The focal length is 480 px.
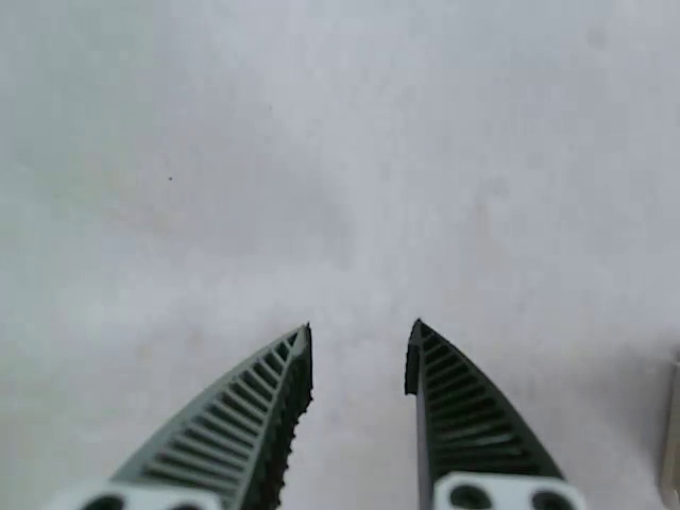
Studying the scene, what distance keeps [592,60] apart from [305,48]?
90 millimetres

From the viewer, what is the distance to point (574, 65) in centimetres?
15.1

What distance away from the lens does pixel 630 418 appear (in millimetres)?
168

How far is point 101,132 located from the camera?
5.49 inches

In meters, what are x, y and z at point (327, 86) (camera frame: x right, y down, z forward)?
(0.000, -0.048, 0.143)

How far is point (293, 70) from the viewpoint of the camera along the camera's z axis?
142 mm

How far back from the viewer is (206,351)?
15.1 cm

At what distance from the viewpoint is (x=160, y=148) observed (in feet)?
0.466

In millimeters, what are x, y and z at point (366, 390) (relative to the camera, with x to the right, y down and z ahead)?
(12, 46, 157)

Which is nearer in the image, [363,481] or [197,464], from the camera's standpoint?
[197,464]

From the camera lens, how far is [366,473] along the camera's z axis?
160 millimetres

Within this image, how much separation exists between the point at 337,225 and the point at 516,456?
86 millimetres

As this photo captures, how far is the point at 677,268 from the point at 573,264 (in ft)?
0.122

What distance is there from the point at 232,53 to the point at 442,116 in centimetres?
6.5

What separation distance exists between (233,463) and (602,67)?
0.507 feet

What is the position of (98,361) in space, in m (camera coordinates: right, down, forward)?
(-0.071, 0.035, 0.150)

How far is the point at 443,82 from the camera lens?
0.483ft

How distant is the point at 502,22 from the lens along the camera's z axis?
147 millimetres

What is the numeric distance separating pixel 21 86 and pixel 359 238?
0.105m
